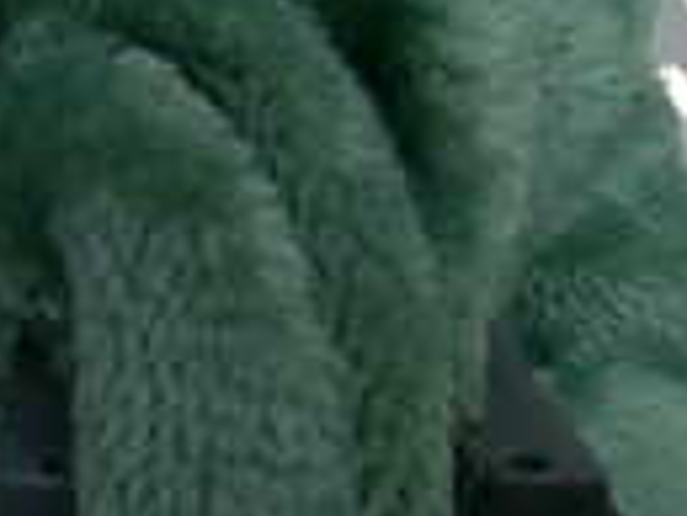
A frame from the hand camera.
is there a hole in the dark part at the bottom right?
yes, there's a hole in it.
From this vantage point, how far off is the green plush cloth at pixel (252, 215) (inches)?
Maybe 2.7 inches.
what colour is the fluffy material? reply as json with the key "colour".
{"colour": "green"}
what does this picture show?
a close-up of soft, fuzzy green fabric bunched up in folds, with dark gripper parts at the bottom.
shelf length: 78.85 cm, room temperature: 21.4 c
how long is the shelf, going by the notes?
78.85 cm
